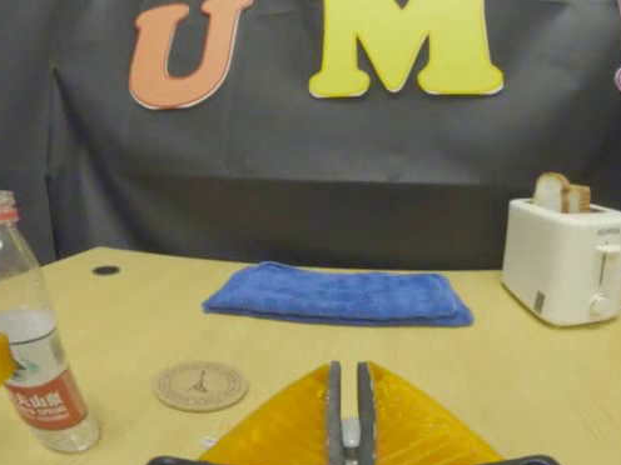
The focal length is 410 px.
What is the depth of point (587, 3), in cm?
55.3
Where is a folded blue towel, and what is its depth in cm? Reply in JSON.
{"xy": [336, 294], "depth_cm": 57.1}
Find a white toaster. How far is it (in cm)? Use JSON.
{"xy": [565, 261], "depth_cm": 46.5}
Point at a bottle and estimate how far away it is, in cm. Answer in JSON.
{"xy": [31, 343], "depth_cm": 19.2}
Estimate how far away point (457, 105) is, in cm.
68.5
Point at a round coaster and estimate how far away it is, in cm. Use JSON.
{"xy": [202, 383], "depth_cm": 34.4}
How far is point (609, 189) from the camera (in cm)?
64.0
